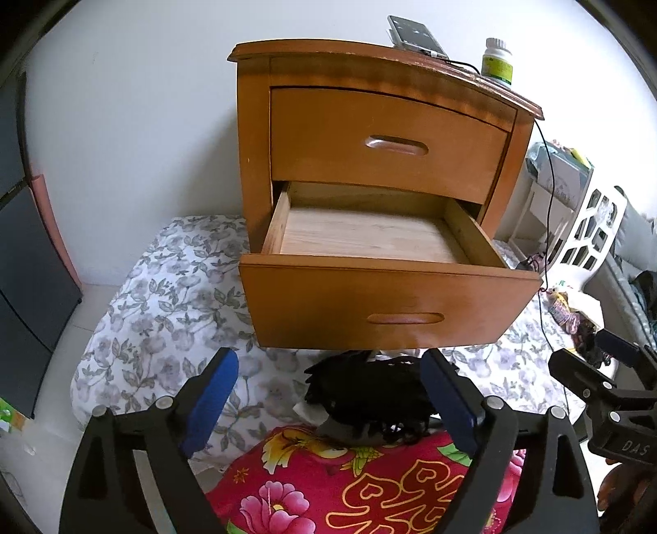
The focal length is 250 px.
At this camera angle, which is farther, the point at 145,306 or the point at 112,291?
the point at 112,291

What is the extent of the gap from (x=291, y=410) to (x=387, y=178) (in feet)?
1.320

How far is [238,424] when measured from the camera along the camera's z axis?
1.135 ft

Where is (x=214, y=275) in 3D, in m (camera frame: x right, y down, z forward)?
(-0.280, -0.019, 0.582)

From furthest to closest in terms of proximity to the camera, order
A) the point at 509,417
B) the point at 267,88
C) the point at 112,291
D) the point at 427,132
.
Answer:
1. the point at 112,291
2. the point at 427,132
3. the point at 267,88
4. the point at 509,417

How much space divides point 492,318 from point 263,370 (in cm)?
38.4

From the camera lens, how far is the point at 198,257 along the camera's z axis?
62.7 cm

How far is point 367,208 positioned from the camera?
0.512 meters

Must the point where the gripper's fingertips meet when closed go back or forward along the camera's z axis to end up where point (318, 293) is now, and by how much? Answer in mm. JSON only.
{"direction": "forward", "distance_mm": 125}

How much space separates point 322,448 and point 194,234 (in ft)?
2.341

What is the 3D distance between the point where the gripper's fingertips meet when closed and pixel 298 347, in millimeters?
209

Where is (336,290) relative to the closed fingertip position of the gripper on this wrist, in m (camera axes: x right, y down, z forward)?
(0.009, -0.027, 0.122)

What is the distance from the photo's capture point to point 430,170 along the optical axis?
348 mm

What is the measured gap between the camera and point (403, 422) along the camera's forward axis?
0.782ft

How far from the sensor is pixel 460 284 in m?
0.249

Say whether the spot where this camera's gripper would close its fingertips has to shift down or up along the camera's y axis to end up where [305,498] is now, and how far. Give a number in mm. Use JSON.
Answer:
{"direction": "down", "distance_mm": 148}

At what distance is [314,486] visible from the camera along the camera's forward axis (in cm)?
16.6

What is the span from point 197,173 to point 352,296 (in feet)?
2.394

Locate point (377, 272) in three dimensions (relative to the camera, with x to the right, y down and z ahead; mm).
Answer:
(47, -10, 237)

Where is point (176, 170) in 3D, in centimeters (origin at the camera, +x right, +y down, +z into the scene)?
(-51.1, -37.9, 67.7)

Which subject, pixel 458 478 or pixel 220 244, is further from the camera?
pixel 220 244

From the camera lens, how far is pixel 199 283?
22.04 inches

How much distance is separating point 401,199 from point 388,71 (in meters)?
0.289

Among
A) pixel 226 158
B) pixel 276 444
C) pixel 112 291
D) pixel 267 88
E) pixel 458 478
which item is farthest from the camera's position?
pixel 112 291

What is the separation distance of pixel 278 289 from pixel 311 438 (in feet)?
0.562

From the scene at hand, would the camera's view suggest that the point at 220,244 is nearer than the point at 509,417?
No

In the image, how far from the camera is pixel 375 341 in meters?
0.321
